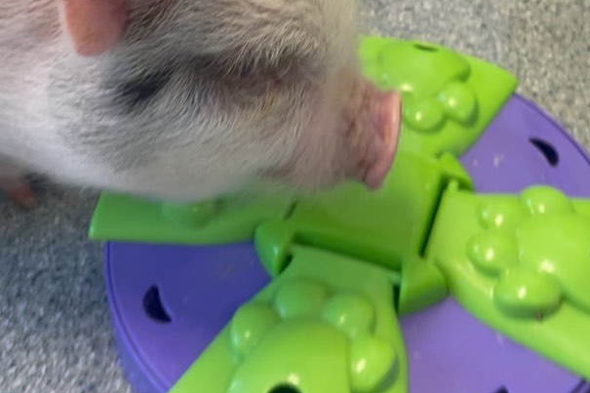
Prompt: Next: the round purple disc @ (445, 349) or pixel (72, 109), which is closer to the camera?
Response: That's pixel (72, 109).

Prompt: Next: pixel (448, 203) or pixel (212, 157), which is closer to the camera?
Response: That's pixel (212, 157).

Prompt: Work out how far the puzzle toy @ (387, 307) is from the camera's viewpoint.
Response: 0.702 metres, roughly.

Prompt: Has the green puzzle piece with paw print @ (306, 378) got more than 1.5 metres of space between it and the camera? True or false?
Response: False

Prompt: I want to know how far pixel (281, 347) is from the camera.
Response: Close to 0.674 metres.

